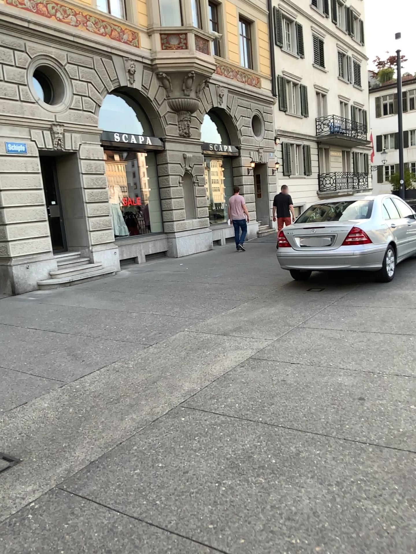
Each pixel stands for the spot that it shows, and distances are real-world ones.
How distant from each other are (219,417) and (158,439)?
1.52ft

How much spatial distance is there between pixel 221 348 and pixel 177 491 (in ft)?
7.79

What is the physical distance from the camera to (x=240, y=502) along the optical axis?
2273mm

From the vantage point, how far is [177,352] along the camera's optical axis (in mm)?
4723

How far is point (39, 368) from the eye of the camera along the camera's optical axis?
4.52m

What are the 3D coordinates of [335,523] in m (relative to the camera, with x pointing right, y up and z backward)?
(0.57, -1.11, -2.06)

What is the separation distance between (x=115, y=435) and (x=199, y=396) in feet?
2.52

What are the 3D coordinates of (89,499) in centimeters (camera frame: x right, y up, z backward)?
(-63, -118, -242)

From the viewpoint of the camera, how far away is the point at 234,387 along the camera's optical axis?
373cm

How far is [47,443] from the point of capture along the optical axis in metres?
3.11

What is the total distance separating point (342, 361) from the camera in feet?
13.2

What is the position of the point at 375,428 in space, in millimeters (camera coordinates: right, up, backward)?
(1027, -949, -2850)

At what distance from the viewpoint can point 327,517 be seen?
6.89ft

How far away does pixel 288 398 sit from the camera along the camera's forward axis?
11.2ft

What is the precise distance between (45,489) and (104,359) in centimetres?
213

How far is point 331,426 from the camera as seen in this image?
9.62 ft
